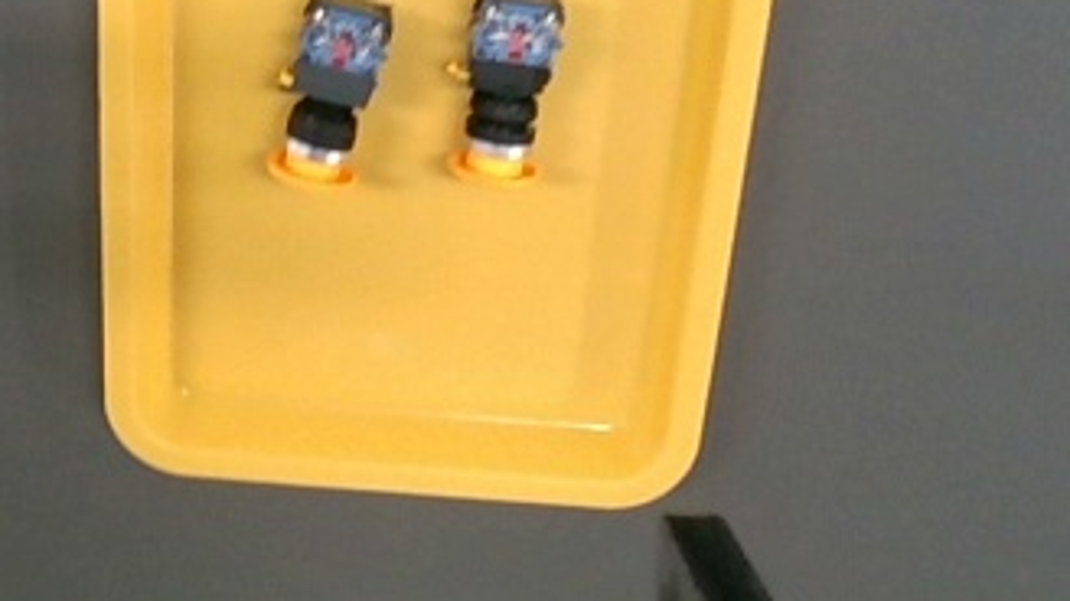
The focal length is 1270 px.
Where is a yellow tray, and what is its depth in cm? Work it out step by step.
Location: (399, 331)
Edges: (102, 87), (747, 130)
Size in the image = √((747 - 102)² + (130 - 87)²) = 646 px
Real size ≈ 26.4 cm
Depth = focal length × real size / size in the image = 1270 × 26.4 / 646 = 51.9 cm
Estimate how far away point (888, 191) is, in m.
0.54
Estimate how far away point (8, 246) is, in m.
0.58
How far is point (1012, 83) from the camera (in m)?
0.52
